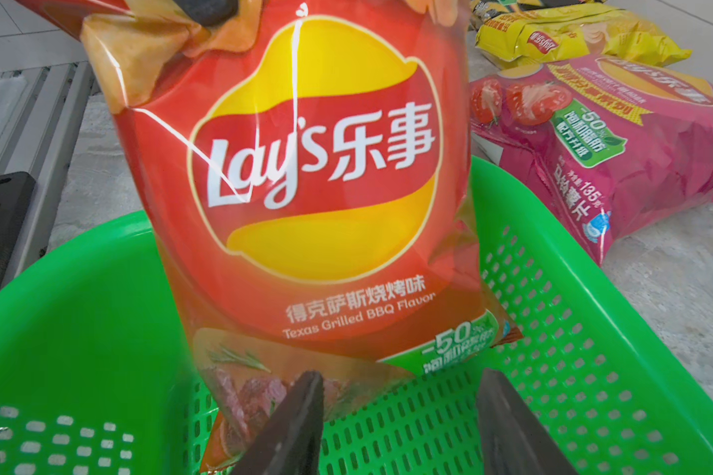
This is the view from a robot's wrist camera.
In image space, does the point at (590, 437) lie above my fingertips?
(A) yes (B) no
(B)
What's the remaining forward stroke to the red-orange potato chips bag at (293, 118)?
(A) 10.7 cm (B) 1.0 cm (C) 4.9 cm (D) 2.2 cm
(C)
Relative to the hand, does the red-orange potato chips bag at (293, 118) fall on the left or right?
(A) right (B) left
(B)
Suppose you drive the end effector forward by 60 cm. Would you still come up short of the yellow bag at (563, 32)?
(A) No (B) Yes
(A)
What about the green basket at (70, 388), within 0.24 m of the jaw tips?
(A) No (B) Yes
(B)
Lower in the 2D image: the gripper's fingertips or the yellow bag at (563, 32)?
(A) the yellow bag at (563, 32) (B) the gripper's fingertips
(B)
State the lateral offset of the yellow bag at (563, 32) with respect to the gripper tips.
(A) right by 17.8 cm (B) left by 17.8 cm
(A)
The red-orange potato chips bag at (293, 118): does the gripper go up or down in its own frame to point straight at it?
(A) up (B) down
(A)
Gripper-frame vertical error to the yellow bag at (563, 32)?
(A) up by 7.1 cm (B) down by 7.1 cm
(A)
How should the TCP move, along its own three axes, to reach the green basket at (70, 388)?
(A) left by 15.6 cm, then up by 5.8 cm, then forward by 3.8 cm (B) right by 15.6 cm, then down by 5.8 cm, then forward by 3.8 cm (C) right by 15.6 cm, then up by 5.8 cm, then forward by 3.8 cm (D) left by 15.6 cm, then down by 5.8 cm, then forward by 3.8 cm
(D)
